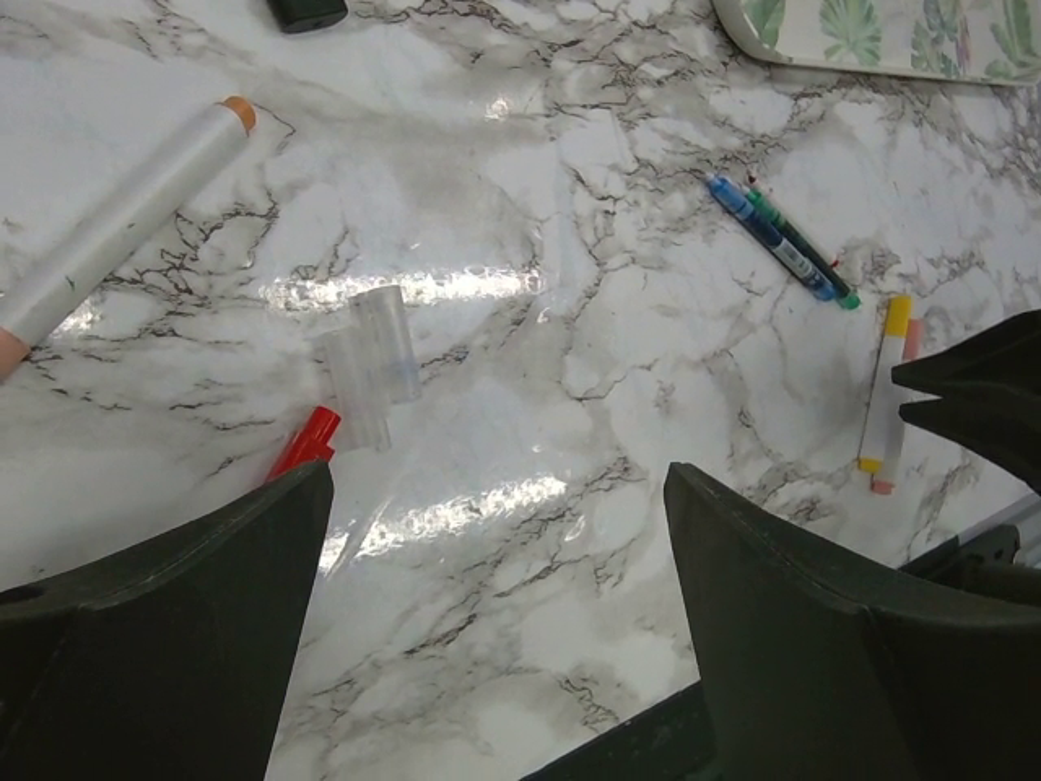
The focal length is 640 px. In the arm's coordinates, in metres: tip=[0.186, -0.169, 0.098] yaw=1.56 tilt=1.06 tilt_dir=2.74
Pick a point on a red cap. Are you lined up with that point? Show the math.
Red cap: pixel (309, 446)
Going straight down, the gripper lands at: (365, 466)
Offset right in the image ≈ -0.022 m
Offset up in the image ≈ 0.008 m
Image right, in the arm's axes = (cos(yaw), sin(yaw)) = (cos(1.56), sin(1.56)) = (0.011, 1.000)
Image up, in the arm's axes = (-sin(yaw), cos(yaw)) = (-1.000, 0.011)
Move = offset right × image right + offset up × image up = -0.022 × (0.011, 1.000) + 0.008 × (-1.000, 0.011) = (-0.008, -0.022) m
Target = tip + move = (0.186, -0.169) + (-0.008, -0.022) = (0.178, -0.191) m
Distance to move = √((-0.008)² + (-0.022)²) = 0.023 m
Lined up (within 0.02 m)? 0.023 ≥ 0.02, so no
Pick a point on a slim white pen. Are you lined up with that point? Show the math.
Slim white pen: pixel (150, 194)
Going straight down, the gripper lands at: (365, 466)
Offset right in the image ≈ -0.068 m
Offset up in the image ≈ 0.080 m
Image right, in the arm's axes = (cos(yaw), sin(yaw)) = (cos(1.56), sin(1.56)) = (0.011, 1.000)
Image up, in the arm's axes = (-sin(yaw), cos(yaw)) = (-1.000, 0.011)
Move = offset right × image right + offset up × image up = -0.068 × (0.011, 1.000) + 0.080 × (-1.000, 0.011) = (-0.081, -0.067) m
Target = tip + move = (0.186, -0.169) + (-0.081, -0.067) = (0.105, -0.236) m
Distance to move = √((-0.081)² + (-0.067)²) = 0.105 m
Lined up (within 0.02 m)? 0.105 ≥ 0.02, so no
